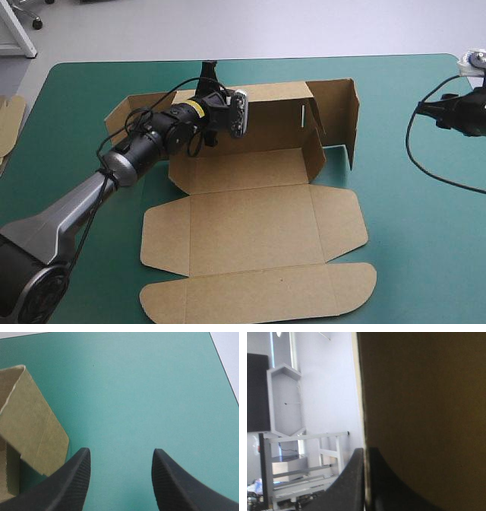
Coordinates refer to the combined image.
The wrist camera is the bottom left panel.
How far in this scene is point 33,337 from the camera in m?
0.539

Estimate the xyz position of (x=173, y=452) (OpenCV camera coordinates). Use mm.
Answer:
(106, 78, 365)

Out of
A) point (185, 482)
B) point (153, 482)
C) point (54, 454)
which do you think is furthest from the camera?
point (54, 454)

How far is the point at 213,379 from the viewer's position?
1.391 feet

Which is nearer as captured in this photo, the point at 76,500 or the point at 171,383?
the point at 76,500

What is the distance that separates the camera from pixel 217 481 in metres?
0.336

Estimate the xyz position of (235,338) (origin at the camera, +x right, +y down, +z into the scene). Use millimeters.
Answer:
(291, -188, 466)

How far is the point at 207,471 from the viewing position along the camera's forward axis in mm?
345

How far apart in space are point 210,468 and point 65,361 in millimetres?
420

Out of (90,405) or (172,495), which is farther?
(90,405)

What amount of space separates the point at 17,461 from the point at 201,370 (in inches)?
17.60

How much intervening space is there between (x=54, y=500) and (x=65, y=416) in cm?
37.1

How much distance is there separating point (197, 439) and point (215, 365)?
19.1 centimetres

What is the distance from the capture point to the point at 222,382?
419 mm

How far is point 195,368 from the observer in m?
0.440

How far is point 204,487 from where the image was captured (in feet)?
0.256

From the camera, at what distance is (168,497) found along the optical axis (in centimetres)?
8.9
